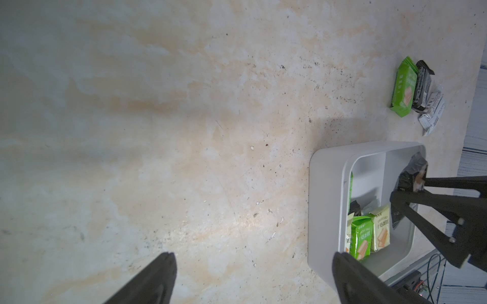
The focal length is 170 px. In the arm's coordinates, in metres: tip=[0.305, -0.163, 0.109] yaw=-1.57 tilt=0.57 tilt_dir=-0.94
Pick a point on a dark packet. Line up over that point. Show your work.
Dark packet: at (411, 179)
Spot straight below the gripper: (204, 194)
Error right in the picture: about 0.231 m
Error up in the picture: about 0.005 m
Picture right, in the arm's axes = (cos(yaw), sin(yaw)) = (cos(-1.57), sin(-1.57)) = (0.001, -1.000)
Picture up, in the arm's axes = (-sin(yaw), cos(yaw)) = (1.000, 0.001)
Move = error right * picture right + error up * picture up = 0.231 * (0.001, -1.000) + 0.005 * (1.000, 0.001) = (0.005, -0.231) m
Goal = tip + move = (0.305, -0.163) + (0.005, -0.231) = (0.310, -0.394) m
Length of the move = sqrt(0.005^2 + (-0.231)^2) = 0.231 m
Lined up before the move (within 0.02 m)? 0.231 >= 0.02, so no
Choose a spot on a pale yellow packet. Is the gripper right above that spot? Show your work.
Pale yellow packet: at (379, 215)
Spot straight below the gripper: (204, 194)
Error right in the picture: about 0.270 m
Error up in the picture: about -0.068 m
Picture right, in the arm's axes = (cos(yaw), sin(yaw)) = (cos(-1.57), sin(-1.57)) = (0.001, -1.000)
Picture up, in the arm's axes = (-sin(yaw), cos(yaw)) = (1.000, 0.001)
Move = error right * picture right + error up * picture up = 0.270 * (0.001, -1.000) + (-0.068) * (1.000, 0.001) = (-0.068, -0.270) m
Goal = tip + move = (0.305, -0.163) + (-0.068, -0.270) = (0.237, -0.433) m
Length of the move = sqrt((-0.068)^2 + (-0.270)^2) = 0.278 m
Lined up (within 0.02 m)? 0.278 >= 0.02, so no
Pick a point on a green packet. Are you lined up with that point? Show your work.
Green packet: at (408, 71)
Spot straight below the gripper: (204, 194)
Error right in the picture: about 0.336 m
Error up in the picture: about 0.150 m
Picture right, in the arm's axes = (cos(yaw), sin(yaw)) = (cos(-1.57), sin(-1.57)) = (0.001, -1.000)
Picture up, in the arm's axes = (-sin(yaw), cos(yaw)) = (1.000, 0.001)
Move = error right * picture right + error up * picture up = 0.336 * (0.001, -1.000) + 0.150 * (1.000, 0.001) = (0.150, -0.336) m
Goal = tip + move = (0.305, -0.163) + (0.150, -0.336) = (0.455, -0.499) m
Length of the move = sqrt(0.150^2 + (-0.336)^2) = 0.368 m
Lined up (within 0.02 m)? 0.368 >= 0.02, so no
